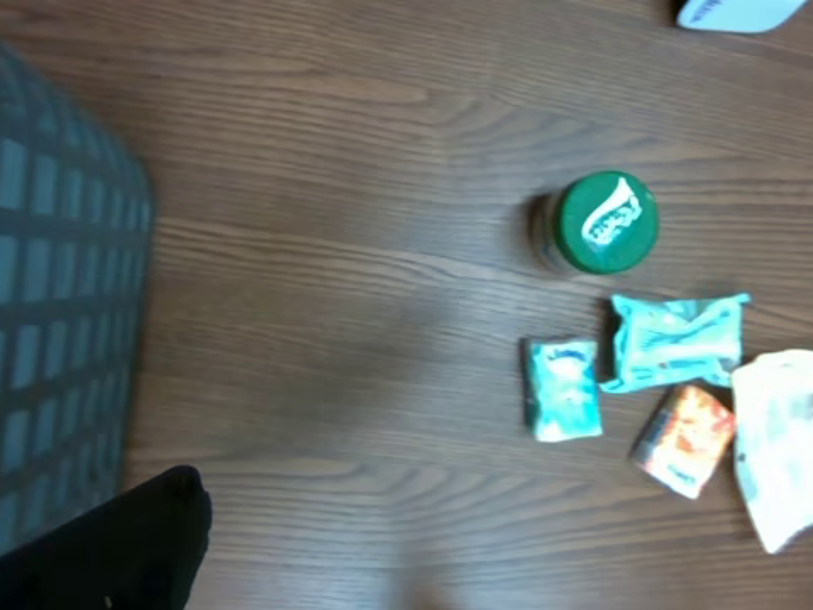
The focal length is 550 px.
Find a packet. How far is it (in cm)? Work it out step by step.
Location: (680, 336)
Edges: (675, 299), (676, 381)
Size in the image = √((676 − 675)² + (381 − 299)²) = 82 px
True size ≈ 6.5 cm
Distance = focal length × true size ÷ size in the image = 550 × 6.5 ÷ 82 = 43.6 cm
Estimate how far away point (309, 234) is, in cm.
39.9
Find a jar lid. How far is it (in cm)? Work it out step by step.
Location: (608, 212)
Edges: (554, 222), (658, 222)
Size in the image = 658 − 554 = 104 px
True size ≈ 6.7 cm
Distance = focal length × true size ÷ size in the image = 550 × 6.7 ÷ 104 = 35.4 cm
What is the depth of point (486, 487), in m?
0.429
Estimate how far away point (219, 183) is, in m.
0.388
